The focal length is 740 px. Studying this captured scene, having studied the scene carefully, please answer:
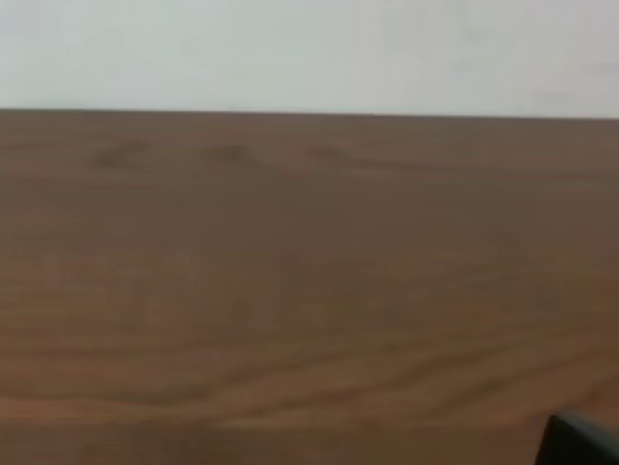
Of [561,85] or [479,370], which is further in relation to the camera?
[561,85]

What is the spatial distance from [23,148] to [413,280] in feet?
0.918

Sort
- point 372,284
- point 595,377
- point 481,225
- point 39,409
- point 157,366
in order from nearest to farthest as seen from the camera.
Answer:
point 39,409, point 157,366, point 595,377, point 372,284, point 481,225

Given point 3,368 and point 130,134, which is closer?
point 3,368

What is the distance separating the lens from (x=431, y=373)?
35.8 centimetres

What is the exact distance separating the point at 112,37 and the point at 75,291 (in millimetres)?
251

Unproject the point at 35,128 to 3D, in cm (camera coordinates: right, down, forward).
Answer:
(-20.6, -7.9, 52.6)

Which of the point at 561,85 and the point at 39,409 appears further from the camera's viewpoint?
the point at 561,85

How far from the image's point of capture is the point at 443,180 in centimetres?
53.5

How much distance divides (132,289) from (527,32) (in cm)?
40.4

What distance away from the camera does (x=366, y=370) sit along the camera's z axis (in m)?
0.352

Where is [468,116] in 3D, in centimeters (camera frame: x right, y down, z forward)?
(12.5, -9.5, 64.5)

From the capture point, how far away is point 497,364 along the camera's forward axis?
1.215ft

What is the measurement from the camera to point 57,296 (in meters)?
0.363

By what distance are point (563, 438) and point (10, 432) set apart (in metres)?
0.247

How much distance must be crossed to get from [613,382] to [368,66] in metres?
0.321

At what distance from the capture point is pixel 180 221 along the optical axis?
1.453ft

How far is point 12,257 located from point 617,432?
30.1cm

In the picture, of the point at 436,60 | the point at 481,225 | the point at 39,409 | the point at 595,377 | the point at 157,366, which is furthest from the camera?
the point at 436,60

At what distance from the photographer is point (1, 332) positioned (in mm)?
333

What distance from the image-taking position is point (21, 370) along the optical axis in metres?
0.315

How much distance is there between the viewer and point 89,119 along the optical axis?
0.549 metres

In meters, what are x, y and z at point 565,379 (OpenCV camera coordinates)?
(0.113, 0.067, 0.369)
